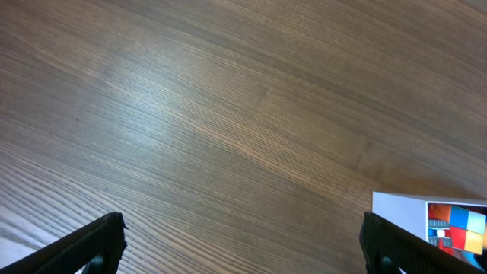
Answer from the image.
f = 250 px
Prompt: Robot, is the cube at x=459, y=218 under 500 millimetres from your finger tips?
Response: yes

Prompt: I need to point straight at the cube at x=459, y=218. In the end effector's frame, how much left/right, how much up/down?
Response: 257 millimetres to the right and 142 millimetres down

